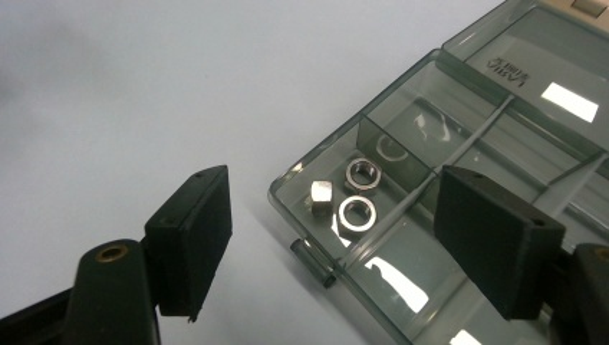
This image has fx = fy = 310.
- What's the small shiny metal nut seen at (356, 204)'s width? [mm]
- Probably around 21mm.
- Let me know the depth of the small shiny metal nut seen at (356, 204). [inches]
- Roughly 7.0in from the viewpoint.
